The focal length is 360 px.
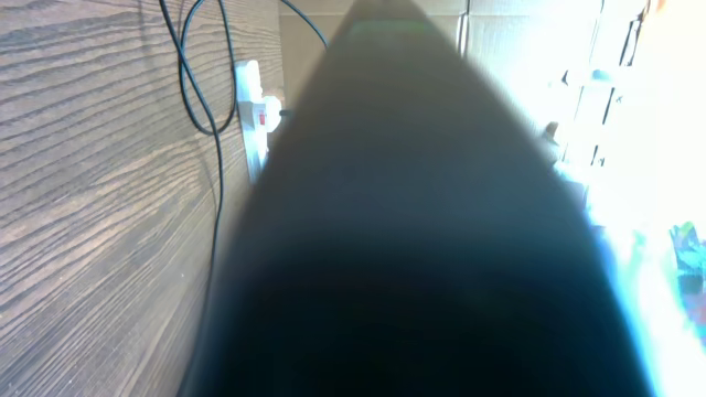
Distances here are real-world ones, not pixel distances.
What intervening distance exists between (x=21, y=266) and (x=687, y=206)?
4.615 feet

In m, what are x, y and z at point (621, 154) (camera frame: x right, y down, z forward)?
(0.726, -0.120, 0.963)

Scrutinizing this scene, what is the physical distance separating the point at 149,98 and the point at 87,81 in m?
0.074

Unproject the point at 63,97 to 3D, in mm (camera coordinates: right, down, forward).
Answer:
(-191, -67, 234)

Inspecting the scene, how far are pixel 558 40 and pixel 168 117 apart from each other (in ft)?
2.913

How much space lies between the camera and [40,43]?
0.711 ft

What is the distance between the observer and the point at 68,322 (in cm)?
23.9

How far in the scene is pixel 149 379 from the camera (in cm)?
33.1

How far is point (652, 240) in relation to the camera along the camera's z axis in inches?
42.16

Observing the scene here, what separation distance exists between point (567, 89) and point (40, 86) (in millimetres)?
1019

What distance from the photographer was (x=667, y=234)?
1.057m

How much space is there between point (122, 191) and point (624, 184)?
118.6cm

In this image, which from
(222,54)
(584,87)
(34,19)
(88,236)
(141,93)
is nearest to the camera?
(34,19)

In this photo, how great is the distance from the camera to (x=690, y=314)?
1165mm

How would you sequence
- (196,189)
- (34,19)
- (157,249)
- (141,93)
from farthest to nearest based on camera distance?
(196,189), (157,249), (141,93), (34,19)

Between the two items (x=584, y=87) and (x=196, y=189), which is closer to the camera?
(x=196, y=189)

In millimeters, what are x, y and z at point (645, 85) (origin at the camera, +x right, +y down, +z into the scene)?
(727, -284, 884)

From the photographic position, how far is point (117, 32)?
284mm

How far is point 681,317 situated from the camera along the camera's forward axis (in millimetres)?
1174

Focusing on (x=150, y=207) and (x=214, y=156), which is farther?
(x=214, y=156)

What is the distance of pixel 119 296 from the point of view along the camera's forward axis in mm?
290

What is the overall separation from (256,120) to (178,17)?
19.8 centimetres

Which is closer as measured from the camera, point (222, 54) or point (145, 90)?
point (145, 90)
